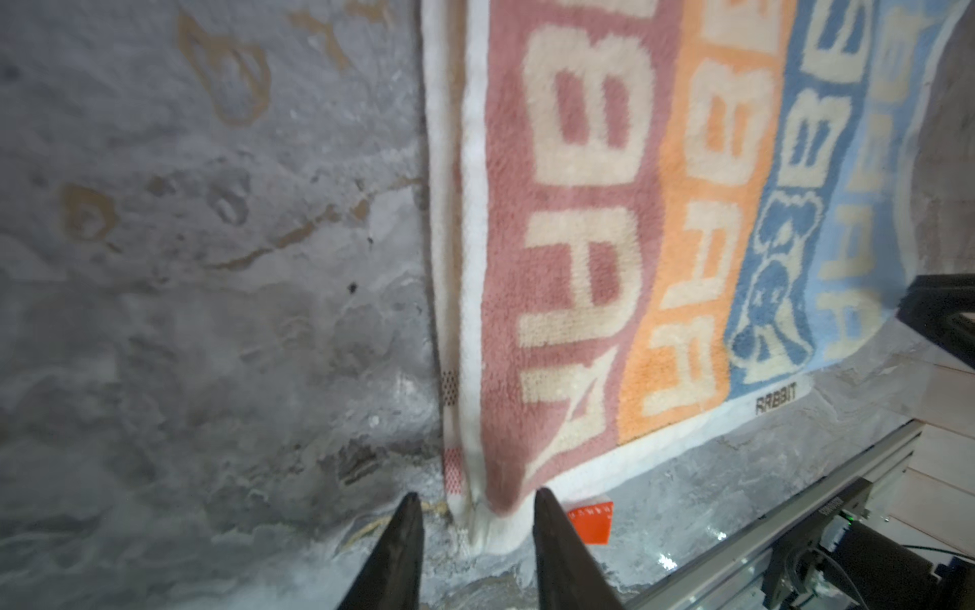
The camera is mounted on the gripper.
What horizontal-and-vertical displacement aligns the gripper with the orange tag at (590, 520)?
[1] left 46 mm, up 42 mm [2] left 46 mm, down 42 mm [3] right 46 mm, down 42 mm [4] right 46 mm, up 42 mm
3
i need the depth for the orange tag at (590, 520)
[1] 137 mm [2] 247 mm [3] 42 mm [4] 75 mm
1
